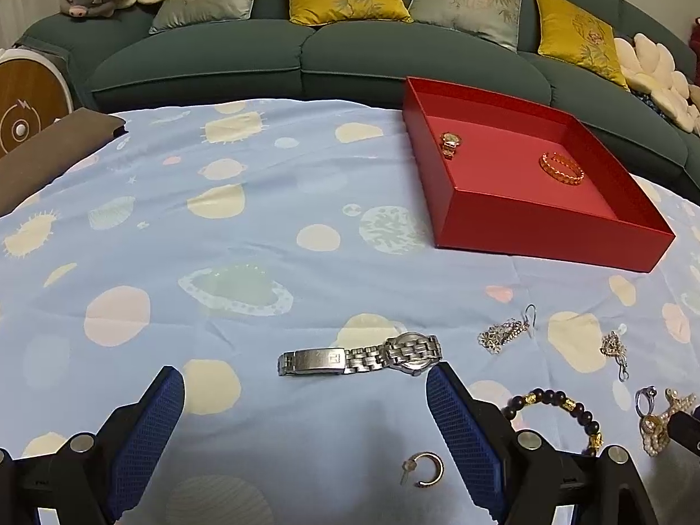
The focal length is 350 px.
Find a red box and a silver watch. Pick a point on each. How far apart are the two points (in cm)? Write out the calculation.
Red box: at (490, 198), depth ≈ 19.2 cm
Silver watch: at (409, 353), depth ≈ 17.5 cm
Difference in the image plane ≈ 10.7 cm
Depth difference = 19.2 − 17.5 = 1.7 cm
Total distance = √(difference in the image plane² + depth difference²) = √(10.7² + 1.7²) = 10.8 cm
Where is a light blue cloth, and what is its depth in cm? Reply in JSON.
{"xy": [234, 234], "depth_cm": 24.1}
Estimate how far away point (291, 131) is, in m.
0.346
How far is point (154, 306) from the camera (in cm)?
20.0
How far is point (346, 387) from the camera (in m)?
0.168
